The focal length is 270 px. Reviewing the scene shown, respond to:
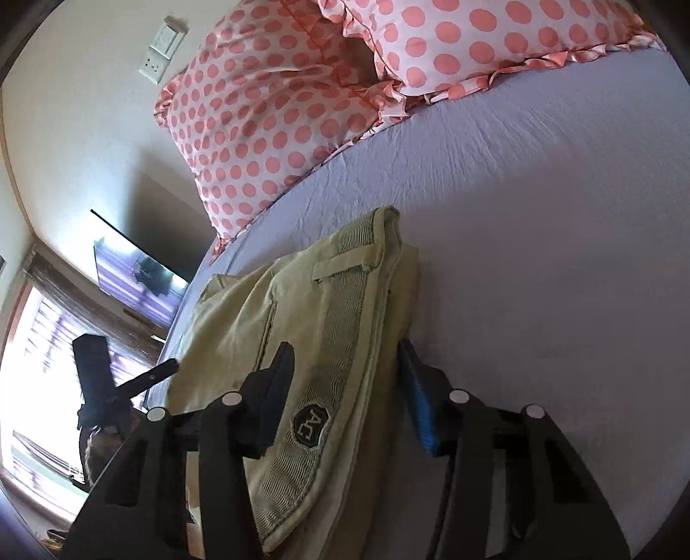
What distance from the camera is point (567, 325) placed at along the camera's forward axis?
77 millimetres

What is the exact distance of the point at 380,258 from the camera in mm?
138

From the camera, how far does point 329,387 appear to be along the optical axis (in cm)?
11.3

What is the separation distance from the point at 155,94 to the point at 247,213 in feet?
1.59

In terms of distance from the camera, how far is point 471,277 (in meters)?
0.12

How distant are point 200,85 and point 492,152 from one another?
526 millimetres

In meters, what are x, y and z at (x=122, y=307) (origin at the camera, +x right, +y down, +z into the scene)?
(-2.755, 0.338, 2.430)

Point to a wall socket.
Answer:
(163, 50)

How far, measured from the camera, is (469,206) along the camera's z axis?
0.15 m

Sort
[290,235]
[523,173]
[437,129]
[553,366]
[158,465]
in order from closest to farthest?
[158,465], [553,366], [523,173], [437,129], [290,235]

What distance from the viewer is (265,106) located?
0.36 meters

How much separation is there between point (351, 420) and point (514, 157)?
0.602ft

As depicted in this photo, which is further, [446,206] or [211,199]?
[211,199]

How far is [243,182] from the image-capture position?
1.394ft

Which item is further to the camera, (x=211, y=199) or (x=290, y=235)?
(x=211, y=199)

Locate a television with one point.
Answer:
(138,276)

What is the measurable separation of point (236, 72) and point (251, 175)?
0.20 metres

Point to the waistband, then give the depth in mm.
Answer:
(345,345), 122 mm

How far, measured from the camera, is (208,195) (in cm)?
48.0

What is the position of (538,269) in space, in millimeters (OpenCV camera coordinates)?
(89, -5, 98)

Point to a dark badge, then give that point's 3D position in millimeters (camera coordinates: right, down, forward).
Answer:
(311, 423), at (-15, 64, 106)
